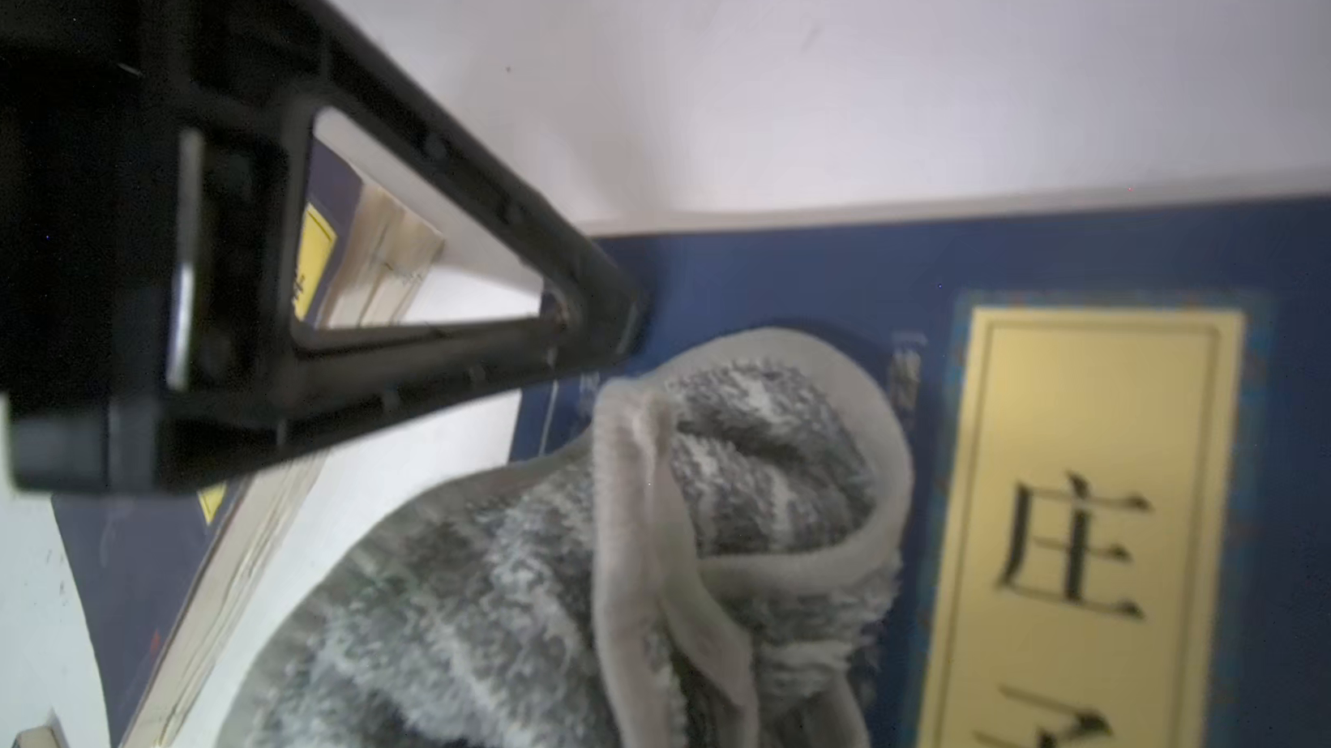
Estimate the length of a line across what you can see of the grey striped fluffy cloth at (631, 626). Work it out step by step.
Actual size ≈ 8.7 cm
Endpoints: (281, 626), (870, 626)
Size in the image = 870 − 281 = 589 px
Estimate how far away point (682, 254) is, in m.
0.114
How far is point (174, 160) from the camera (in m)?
0.065
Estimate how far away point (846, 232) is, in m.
0.099
